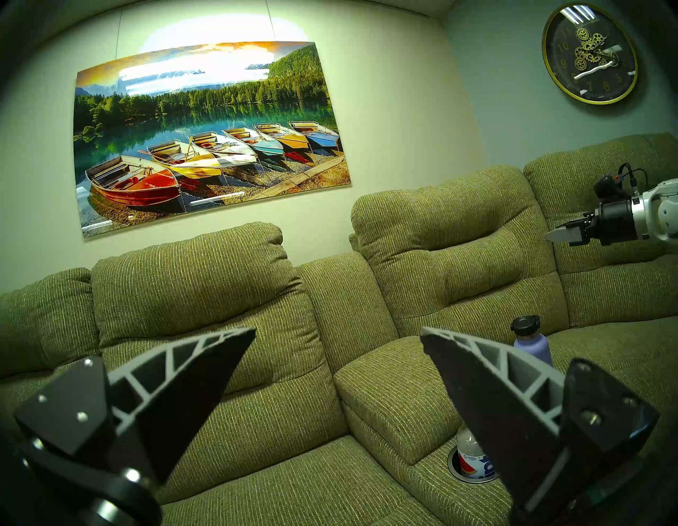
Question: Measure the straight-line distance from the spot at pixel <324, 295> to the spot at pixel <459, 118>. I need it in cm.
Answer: 155.5 cm

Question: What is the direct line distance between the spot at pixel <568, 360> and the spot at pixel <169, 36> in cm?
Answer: 199.0 cm

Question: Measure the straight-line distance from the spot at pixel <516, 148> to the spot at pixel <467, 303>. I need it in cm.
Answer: 124.1 cm

